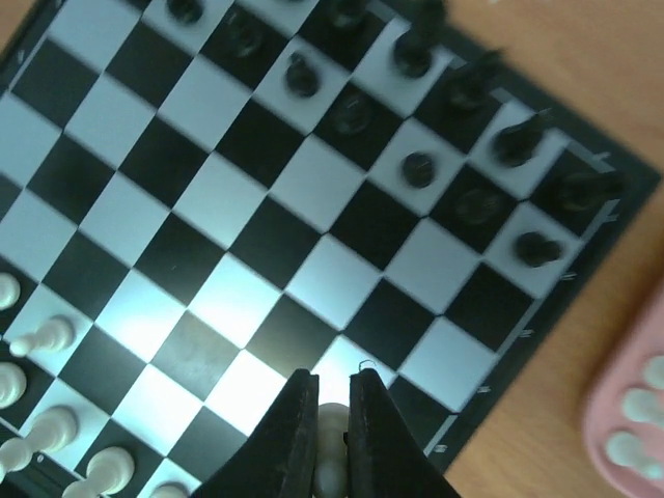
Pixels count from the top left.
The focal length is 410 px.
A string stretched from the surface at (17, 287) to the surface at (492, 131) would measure 9 in.
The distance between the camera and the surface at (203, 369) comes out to 7 in.
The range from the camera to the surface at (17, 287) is 7 in.
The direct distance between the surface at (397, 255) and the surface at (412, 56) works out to 3 in.
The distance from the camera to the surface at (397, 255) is 7 in.
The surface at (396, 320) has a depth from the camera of 7 in.
